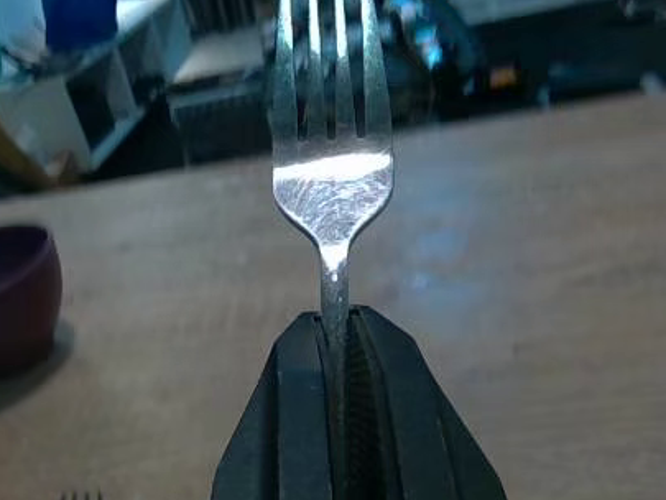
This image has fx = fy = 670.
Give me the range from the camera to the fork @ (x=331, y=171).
~13.2 centimetres.
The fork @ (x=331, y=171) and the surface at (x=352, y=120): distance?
~1.1 centimetres.
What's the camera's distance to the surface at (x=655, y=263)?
~32.3 centimetres.
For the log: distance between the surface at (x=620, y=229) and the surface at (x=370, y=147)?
~25.5 centimetres.
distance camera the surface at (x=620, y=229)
~35.0 centimetres.
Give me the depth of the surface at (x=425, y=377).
~8.6 centimetres.
